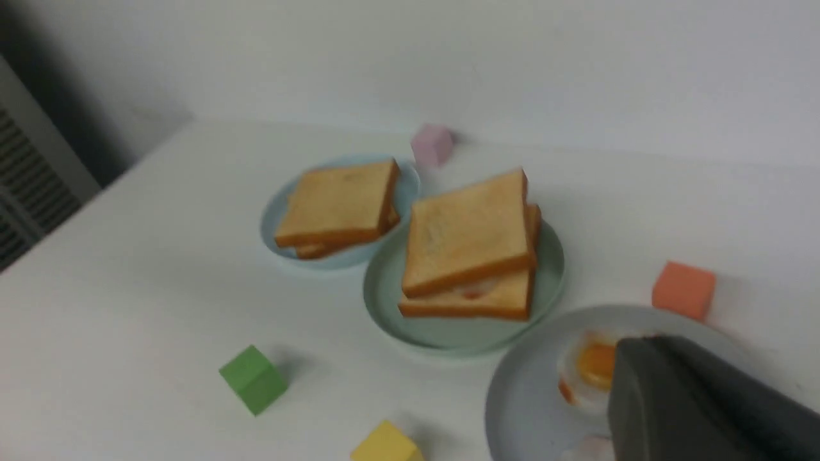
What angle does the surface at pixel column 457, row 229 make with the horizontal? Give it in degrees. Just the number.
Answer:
12
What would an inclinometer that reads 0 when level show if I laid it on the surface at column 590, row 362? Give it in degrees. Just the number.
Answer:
8
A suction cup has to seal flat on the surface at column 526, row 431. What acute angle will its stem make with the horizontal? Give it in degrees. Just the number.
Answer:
87
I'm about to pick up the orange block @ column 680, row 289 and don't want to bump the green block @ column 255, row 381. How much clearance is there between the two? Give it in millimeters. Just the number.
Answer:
300
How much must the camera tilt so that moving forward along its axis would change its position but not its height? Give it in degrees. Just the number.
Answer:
39
